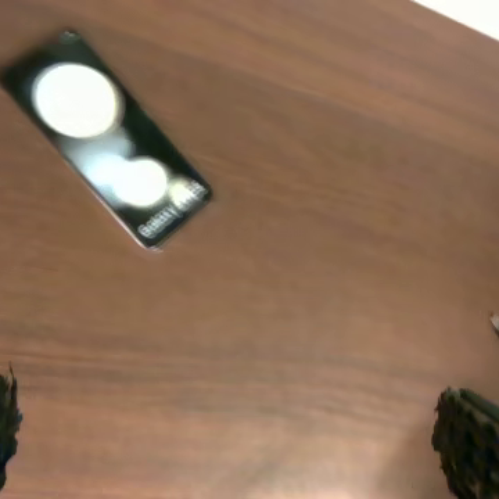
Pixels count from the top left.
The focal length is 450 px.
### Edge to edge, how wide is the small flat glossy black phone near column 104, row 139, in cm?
7.1 centimeters

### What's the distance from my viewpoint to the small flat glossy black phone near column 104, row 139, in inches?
13.1 inches

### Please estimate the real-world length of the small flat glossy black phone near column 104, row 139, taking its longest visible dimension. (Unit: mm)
171 millimeters

